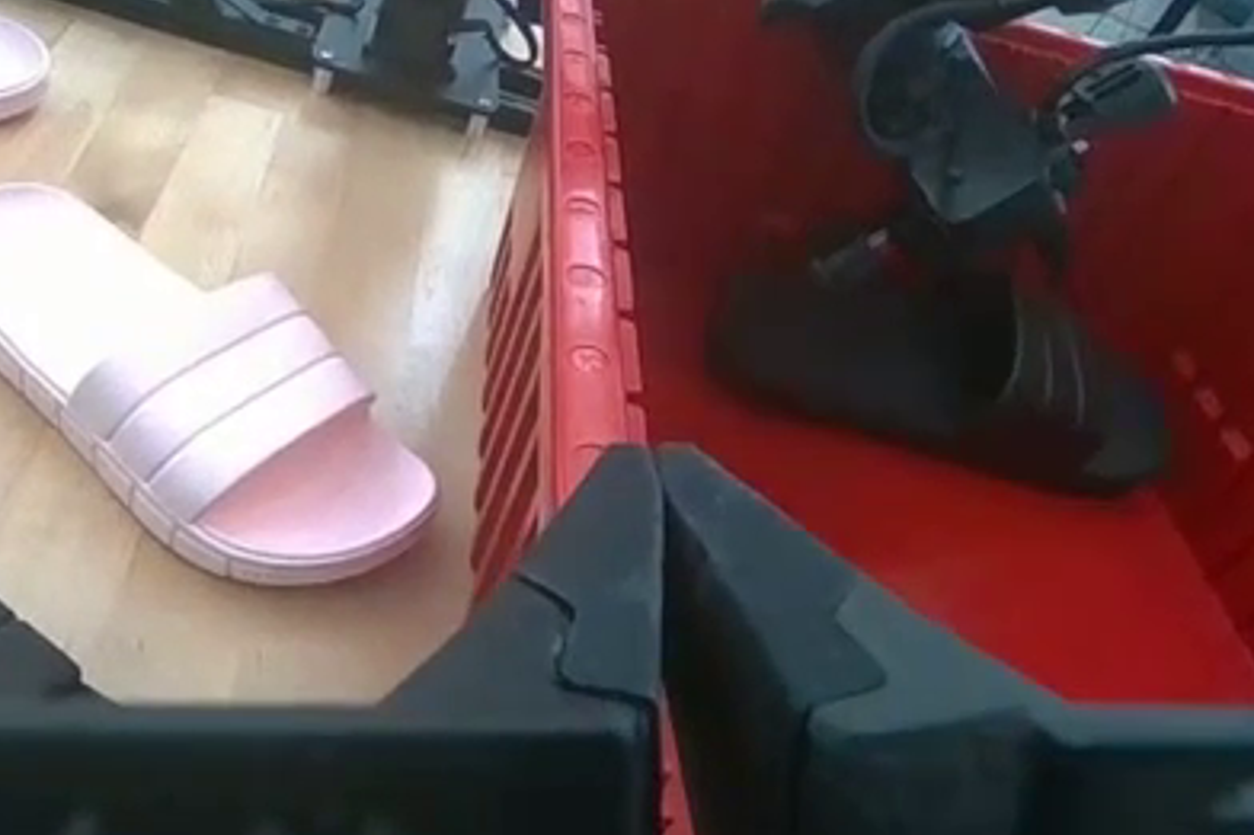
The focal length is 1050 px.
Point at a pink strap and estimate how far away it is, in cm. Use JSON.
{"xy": [263, 430], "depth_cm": 39.1}
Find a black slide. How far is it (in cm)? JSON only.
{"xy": [967, 372], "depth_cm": 56.2}
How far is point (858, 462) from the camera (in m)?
0.556
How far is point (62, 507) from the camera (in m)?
0.395
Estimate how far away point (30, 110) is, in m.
0.571
